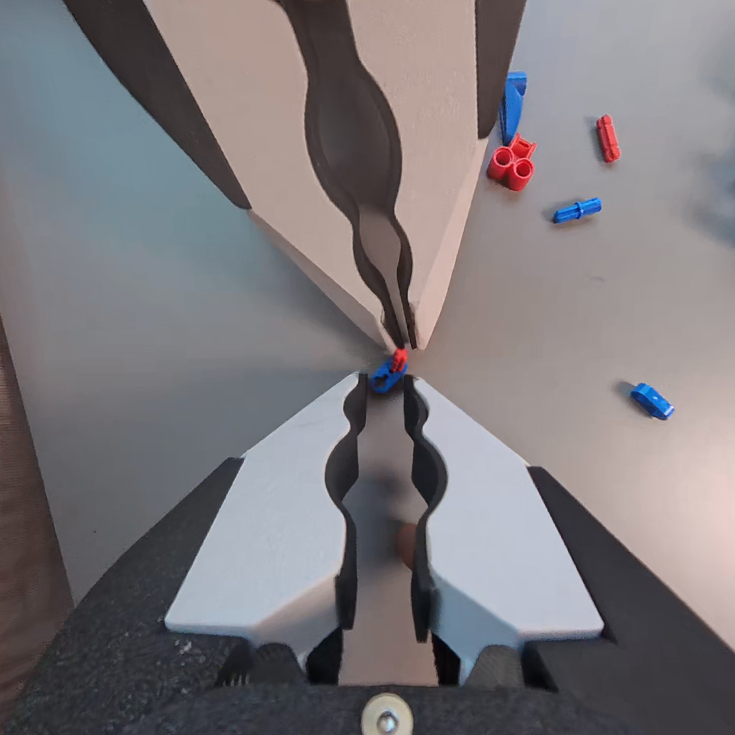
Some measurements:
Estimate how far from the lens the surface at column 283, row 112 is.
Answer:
10.3 cm
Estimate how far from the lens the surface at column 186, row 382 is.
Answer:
15.7 cm
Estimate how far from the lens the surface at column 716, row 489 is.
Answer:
14.8 cm
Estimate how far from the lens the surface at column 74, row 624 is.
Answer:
6.1 cm
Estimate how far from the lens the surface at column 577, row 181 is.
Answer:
16.3 cm
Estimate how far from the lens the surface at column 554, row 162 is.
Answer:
16.5 cm
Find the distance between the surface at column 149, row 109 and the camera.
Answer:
10.3 cm
